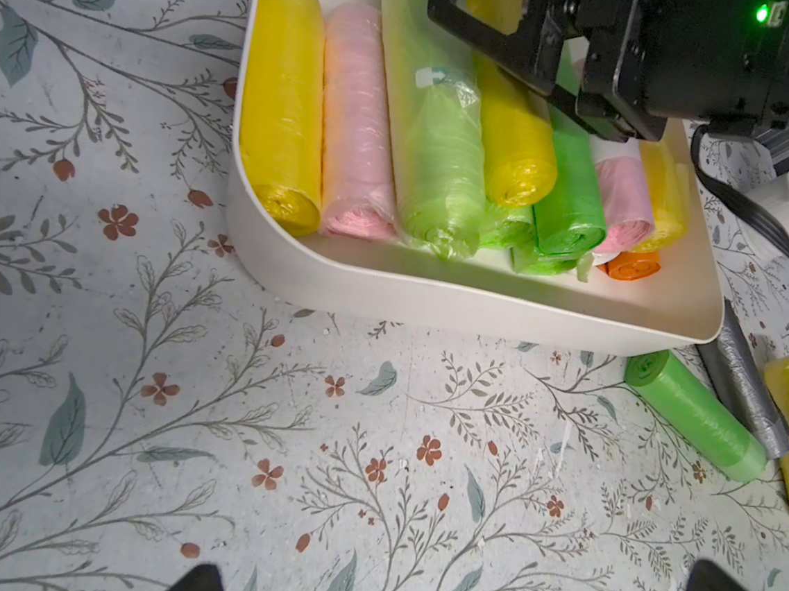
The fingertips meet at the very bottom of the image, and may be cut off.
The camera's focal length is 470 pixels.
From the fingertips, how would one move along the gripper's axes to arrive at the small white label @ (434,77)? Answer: 0.7cm to the left / 8.5cm up / 20.7cm forward
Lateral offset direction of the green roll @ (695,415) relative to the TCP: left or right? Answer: right
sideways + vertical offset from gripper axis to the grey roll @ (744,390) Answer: 27.6cm to the right / 16.2cm down
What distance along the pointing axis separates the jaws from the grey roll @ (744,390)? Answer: 29.9cm
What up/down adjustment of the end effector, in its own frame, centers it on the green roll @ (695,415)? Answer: 14.9cm down
